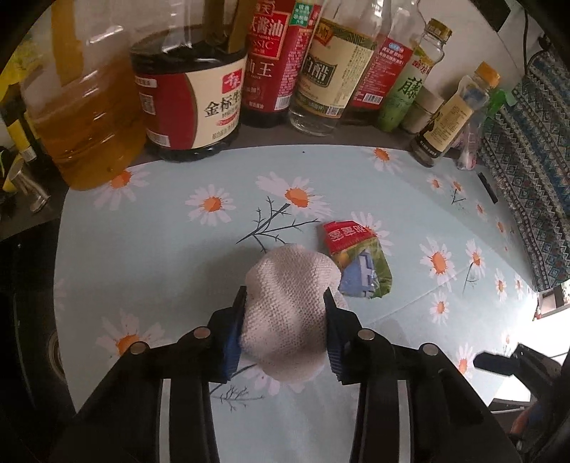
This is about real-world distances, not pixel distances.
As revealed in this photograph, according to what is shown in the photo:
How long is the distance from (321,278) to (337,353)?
0.043 metres

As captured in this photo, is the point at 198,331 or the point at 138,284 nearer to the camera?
the point at 198,331

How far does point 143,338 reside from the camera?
0.121 metres

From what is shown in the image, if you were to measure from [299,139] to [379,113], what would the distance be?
14.3 cm

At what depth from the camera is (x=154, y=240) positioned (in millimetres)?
151

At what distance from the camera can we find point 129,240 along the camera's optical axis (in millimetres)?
146

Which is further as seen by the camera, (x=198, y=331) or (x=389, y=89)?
(x=389, y=89)

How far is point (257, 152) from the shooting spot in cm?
20.9

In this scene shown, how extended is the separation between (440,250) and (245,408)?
257mm

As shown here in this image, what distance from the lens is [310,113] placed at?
0.209 meters

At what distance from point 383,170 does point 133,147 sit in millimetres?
285

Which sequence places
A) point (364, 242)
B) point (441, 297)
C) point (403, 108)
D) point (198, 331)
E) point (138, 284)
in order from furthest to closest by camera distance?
point (403, 108), point (441, 297), point (364, 242), point (138, 284), point (198, 331)

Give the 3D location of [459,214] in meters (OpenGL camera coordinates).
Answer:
(0.265, 0.036, -0.259)

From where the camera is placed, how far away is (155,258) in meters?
0.147

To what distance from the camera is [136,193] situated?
0.533ft

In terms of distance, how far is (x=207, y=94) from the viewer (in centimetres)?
13.0

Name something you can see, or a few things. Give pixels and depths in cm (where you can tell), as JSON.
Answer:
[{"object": "cooking oil jug", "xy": [82, 118]}, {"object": "daisy-print tablecloth", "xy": [178, 249], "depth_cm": 15.4}, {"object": "small sauce bottle", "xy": [445, 125], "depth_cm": 21.3}, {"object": "patterned cloth", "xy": [531, 171]}, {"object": "vinegar bottle", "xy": [328, 71], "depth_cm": 15.9}, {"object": "soy sauce jug", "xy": [192, 100], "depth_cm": 12.9}]

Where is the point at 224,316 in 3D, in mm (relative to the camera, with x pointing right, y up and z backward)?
(-26, -34, -89)
